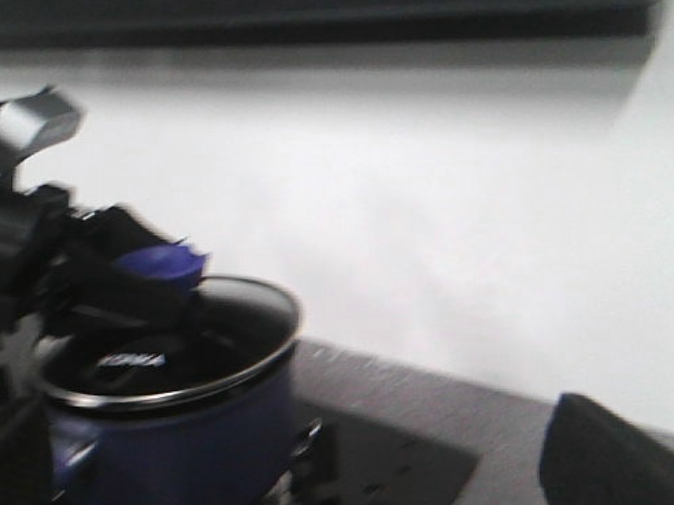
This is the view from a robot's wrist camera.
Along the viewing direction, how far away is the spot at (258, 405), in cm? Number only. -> 39.1
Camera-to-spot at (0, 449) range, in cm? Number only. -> 8.4
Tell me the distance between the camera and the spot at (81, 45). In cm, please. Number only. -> 68.8
